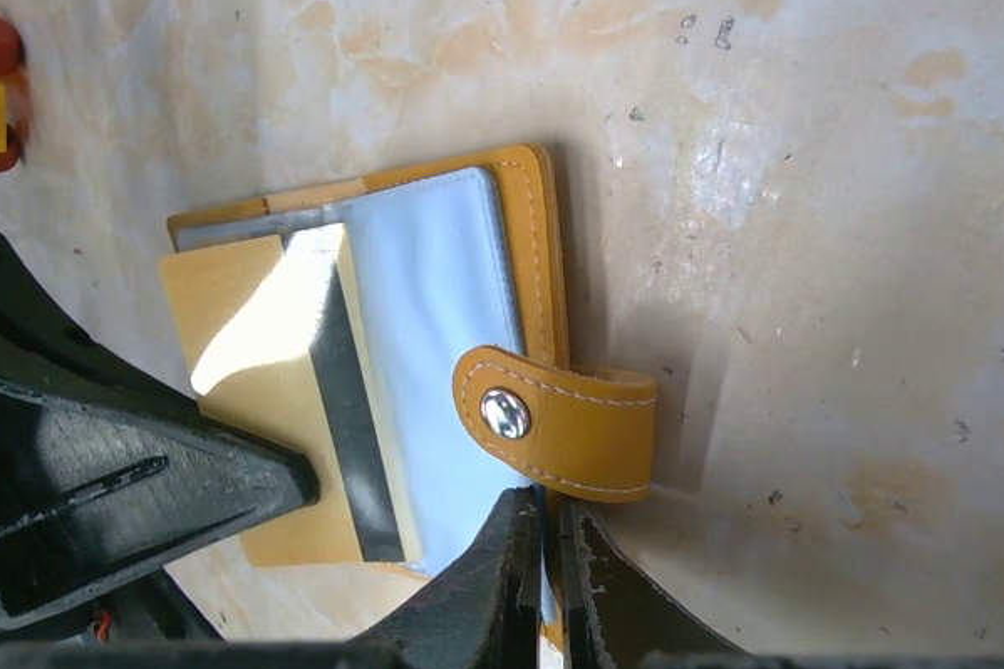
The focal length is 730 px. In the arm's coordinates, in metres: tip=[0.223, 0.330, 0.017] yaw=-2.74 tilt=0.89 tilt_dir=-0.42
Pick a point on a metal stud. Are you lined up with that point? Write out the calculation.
Metal stud: at (503, 409)
Going straight down, the gripper lands at: (568, 494)
Offset right in the picture ≈ -0.001 m
Offset up in the picture ≈ 0.022 m
Picture right, in the arm's axes = (cos(yaw), sin(yaw)) = (cos(-2.74), sin(-2.74)) = (-0.920, -0.391)
Picture up, in the arm's axes = (-sin(yaw), cos(yaw)) = (0.391, -0.920)
Move = offset right × picture right + offset up × picture up = -0.001 × (-0.920, -0.391) + 0.022 × (0.391, -0.920) = (0.010, -0.020) m
Target = tip + move = (0.223, 0.330) + (0.010, -0.020) = (0.233, 0.310) m
Distance to move = √(0.010² + (-0.020)²) = 0.022 m
Lined up (within 0.02 m)? 0.022 ≥ 0.02, so no
